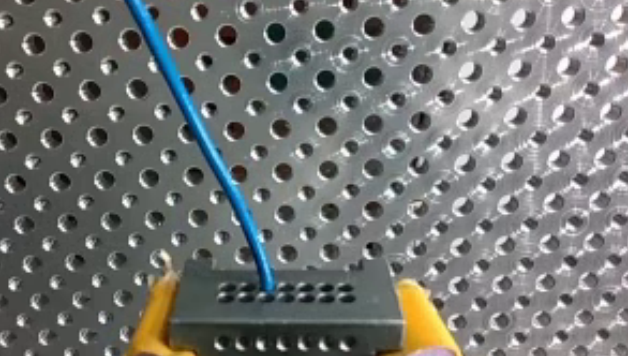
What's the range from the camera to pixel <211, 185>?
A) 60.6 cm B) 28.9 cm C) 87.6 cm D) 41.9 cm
B
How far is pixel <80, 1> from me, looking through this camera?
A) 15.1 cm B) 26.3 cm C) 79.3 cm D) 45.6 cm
B
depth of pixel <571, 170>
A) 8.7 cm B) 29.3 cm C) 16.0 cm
B
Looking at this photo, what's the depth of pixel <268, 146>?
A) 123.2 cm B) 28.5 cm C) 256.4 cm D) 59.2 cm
B
